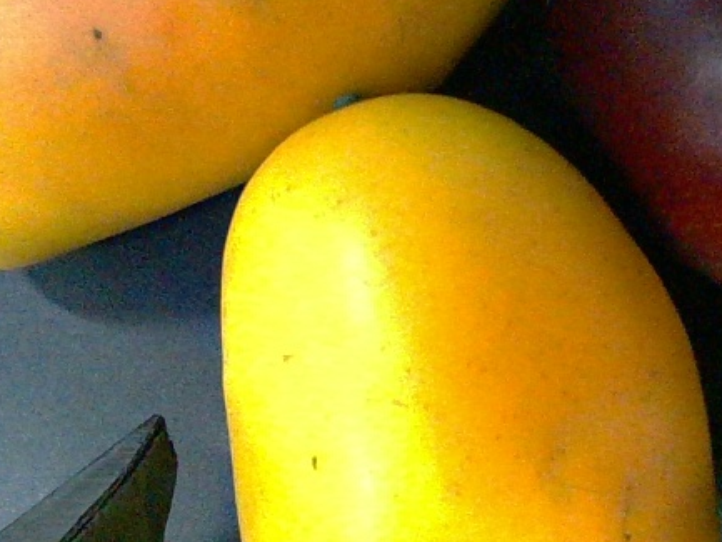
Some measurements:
### If I'm looking through this camera, how far away is the spot at (x=474, y=279)?
approximately 74 mm

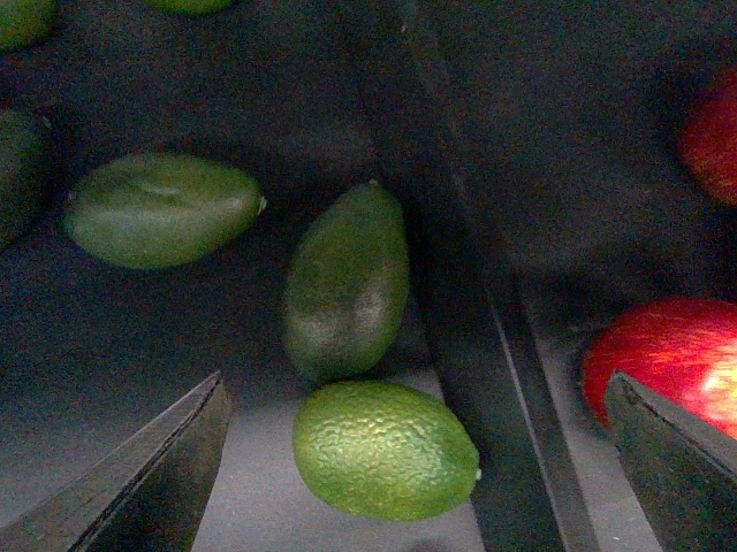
### If I'm looking through this camera, how far away is the spot at (x=622, y=114)?
approximately 260 mm

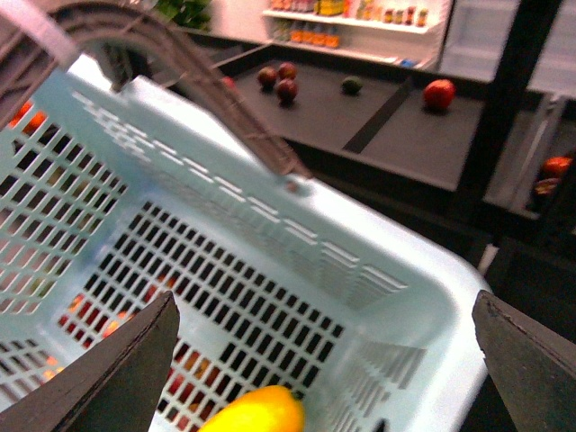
### If I'm looking through this camera, how far away is the mango at (x=253, y=415)?
approximately 299 mm

